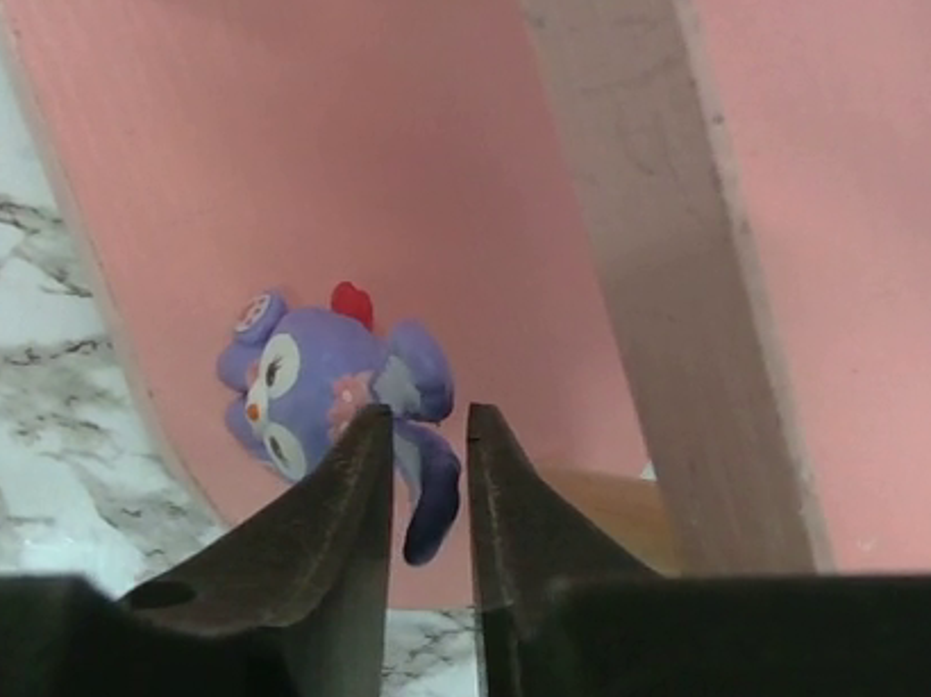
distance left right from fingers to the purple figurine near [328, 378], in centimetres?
1.9 centimetres left
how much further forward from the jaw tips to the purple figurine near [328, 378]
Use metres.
0.012 metres
